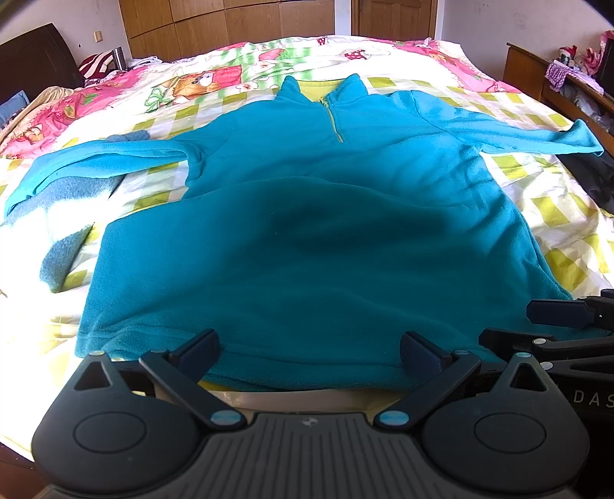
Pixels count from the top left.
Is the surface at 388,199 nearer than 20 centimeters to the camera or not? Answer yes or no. no
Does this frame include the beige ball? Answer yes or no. no
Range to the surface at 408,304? Somewhere near 21.5 centimeters.
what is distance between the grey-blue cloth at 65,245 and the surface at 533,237 I get 56.0 centimeters.
